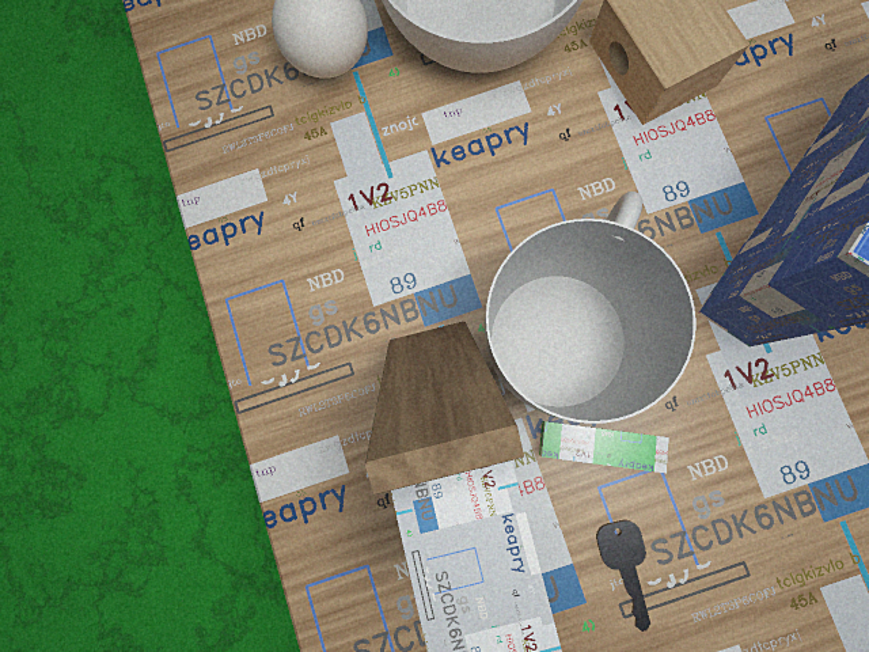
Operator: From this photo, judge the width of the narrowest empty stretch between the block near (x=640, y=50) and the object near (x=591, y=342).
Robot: 0.071 m.
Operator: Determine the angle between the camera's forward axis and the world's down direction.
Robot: 9°.
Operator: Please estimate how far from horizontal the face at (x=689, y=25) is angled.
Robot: 0°.
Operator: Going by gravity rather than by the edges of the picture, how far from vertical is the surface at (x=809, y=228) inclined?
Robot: 0°.
